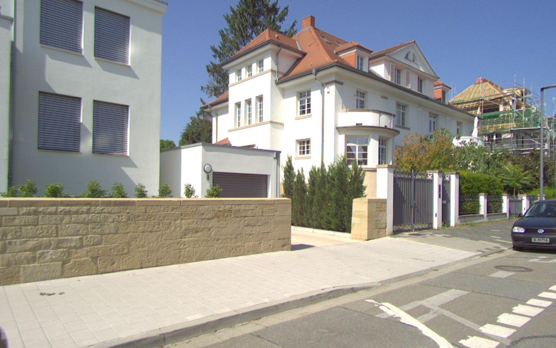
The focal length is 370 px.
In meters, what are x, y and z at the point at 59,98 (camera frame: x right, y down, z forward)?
(-6.75, -2.23, 11.18)

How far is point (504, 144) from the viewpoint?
4030cm

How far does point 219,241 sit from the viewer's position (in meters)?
7.82

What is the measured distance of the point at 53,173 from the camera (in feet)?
35.7

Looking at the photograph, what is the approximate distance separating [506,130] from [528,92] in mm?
14161

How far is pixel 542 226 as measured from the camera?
399 inches

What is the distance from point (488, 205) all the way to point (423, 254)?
1065 centimetres

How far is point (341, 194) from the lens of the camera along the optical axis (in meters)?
12.7

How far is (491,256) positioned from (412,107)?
1969cm

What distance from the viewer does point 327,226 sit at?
13.1 m

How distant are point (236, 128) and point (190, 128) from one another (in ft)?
94.3

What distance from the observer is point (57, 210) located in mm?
5770

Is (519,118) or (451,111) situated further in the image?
(519,118)

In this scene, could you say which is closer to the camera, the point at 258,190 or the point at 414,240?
the point at 414,240

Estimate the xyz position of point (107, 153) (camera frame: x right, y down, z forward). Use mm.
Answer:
(-5728, -654, 12168)

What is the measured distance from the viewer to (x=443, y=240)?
37.7 ft

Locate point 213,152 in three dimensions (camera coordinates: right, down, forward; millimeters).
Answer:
(-2304, -741, 13043)

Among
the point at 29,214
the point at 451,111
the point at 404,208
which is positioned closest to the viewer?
the point at 29,214

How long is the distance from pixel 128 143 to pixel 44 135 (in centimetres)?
249

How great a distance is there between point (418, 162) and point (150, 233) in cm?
1527

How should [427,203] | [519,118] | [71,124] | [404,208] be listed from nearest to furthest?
[71,124] → [404,208] → [427,203] → [519,118]

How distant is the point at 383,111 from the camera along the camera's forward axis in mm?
21565

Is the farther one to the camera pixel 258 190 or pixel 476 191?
pixel 476 191
